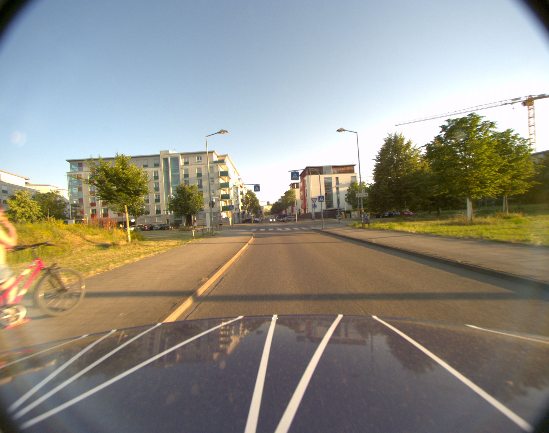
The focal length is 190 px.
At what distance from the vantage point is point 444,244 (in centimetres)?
791

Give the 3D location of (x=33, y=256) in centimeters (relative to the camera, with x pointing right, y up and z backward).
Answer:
(-333, -53, -265)

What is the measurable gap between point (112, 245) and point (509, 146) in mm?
32737

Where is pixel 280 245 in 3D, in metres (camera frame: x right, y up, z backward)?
(0.31, -1.50, -10.82)

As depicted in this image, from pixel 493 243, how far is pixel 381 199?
694 inches

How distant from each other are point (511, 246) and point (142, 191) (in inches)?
649

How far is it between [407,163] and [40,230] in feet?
97.3

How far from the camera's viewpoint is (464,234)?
979cm

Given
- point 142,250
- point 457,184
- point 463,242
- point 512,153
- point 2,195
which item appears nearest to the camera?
point 463,242

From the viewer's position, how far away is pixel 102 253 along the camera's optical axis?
9569 mm

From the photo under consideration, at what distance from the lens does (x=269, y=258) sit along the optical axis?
24.9 ft

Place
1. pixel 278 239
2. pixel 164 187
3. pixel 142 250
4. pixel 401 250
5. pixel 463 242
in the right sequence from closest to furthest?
1. pixel 401 250
2. pixel 463 242
3. pixel 142 250
4. pixel 278 239
5. pixel 164 187

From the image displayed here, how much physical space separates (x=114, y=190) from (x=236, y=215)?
48.4 metres

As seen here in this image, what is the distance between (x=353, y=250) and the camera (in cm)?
854

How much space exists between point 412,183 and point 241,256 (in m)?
21.1

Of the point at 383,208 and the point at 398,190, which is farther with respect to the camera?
the point at 383,208

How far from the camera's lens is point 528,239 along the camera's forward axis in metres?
6.97

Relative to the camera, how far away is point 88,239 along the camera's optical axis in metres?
11.5

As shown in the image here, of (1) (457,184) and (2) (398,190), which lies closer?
(1) (457,184)

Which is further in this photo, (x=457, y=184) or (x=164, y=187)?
(x=164, y=187)

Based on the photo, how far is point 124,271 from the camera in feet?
19.9

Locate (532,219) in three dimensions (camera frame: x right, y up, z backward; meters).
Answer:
(21.90, -0.09, -16.46)

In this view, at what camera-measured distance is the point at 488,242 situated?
762 centimetres
